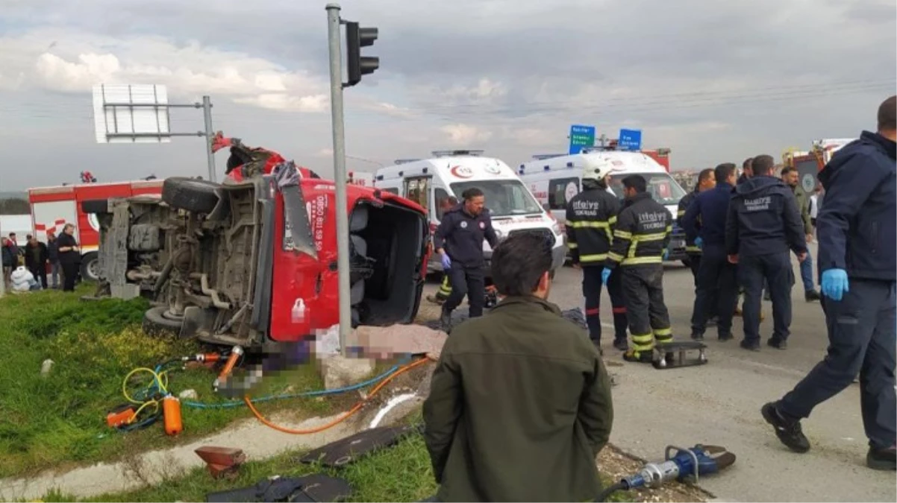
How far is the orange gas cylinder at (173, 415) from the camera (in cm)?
518.0
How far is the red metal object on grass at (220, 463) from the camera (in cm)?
429.7
